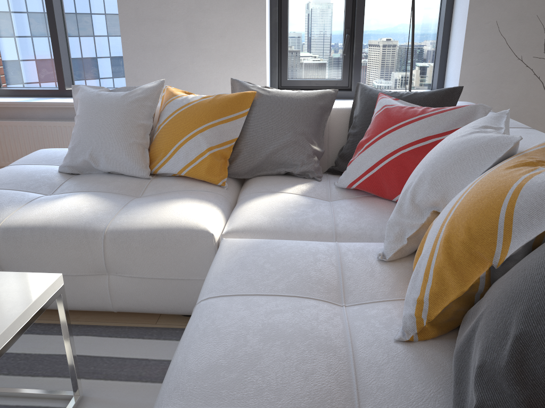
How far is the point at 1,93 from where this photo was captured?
378 centimetres

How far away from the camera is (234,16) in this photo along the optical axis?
3139 millimetres

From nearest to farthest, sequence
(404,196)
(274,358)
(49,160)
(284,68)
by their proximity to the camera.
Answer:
1. (274,358)
2. (404,196)
3. (49,160)
4. (284,68)

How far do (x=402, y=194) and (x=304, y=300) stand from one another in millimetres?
476

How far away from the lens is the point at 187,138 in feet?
7.12

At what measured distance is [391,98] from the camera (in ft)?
6.97

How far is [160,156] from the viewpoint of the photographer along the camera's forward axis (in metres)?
2.23

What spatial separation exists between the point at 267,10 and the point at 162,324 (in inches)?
91.3

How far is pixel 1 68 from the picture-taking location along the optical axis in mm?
3833

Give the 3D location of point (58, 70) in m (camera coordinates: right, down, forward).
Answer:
(-1.67, -1.04, 3.68)

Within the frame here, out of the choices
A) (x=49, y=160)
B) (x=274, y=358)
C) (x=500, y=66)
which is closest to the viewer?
(x=274, y=358)

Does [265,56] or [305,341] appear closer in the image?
[305,341]

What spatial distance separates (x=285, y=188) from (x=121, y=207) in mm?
693

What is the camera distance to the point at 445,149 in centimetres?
138

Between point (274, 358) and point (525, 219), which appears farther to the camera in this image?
point (274, 358)

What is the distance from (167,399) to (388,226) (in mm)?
822

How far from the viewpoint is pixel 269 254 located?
145cm

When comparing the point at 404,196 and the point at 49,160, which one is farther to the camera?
the point at 49,160

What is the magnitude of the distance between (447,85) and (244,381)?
308cm

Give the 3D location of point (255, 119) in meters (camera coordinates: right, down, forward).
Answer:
(-0.08, -0.40, 2.23)

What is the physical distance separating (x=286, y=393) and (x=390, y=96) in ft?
5.18

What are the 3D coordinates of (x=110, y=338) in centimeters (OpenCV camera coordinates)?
(-60, 50, 176)

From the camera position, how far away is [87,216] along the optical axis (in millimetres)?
1799
